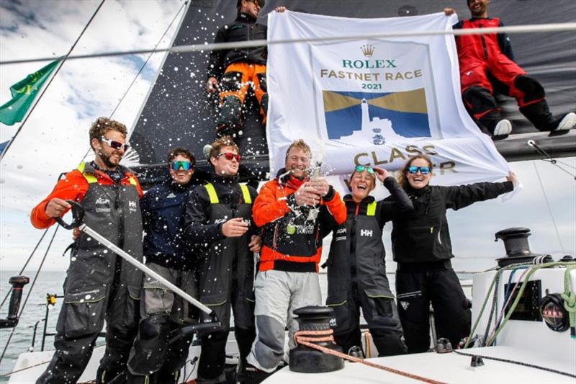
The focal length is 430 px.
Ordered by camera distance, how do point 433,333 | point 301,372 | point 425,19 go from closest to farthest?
point 301,372 → point 433,333 → point 425,19

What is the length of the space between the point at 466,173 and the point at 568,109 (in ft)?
3.26

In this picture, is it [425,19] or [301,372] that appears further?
[425,19]

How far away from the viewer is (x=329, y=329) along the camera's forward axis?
4.45 feet

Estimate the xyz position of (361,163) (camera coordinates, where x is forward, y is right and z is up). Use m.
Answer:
(3.27, 0.55, 0.21)

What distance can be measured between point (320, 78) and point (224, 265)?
1.82 meters

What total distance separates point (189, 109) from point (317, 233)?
1.90 m

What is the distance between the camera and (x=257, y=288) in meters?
2.58

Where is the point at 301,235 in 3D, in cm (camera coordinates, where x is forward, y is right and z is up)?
(265, 8, -27)

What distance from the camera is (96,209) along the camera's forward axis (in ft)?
8.48

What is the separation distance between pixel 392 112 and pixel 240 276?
1.81 m

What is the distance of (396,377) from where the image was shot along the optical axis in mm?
1191

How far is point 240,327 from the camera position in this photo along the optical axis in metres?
2.65

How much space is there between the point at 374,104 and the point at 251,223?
1.50m

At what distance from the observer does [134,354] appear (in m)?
2.44

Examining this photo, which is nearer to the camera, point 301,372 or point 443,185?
point 301,372

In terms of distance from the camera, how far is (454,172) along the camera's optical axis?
10.5 ft

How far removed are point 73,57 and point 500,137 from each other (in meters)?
2.88

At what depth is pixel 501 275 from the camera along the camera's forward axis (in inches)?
68.5

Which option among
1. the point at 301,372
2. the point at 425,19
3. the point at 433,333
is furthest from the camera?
the point at 425,19

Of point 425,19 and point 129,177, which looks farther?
point 425,19

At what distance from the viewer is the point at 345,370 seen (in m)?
1.27

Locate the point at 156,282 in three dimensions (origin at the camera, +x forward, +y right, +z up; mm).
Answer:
(2613, -797, -550)
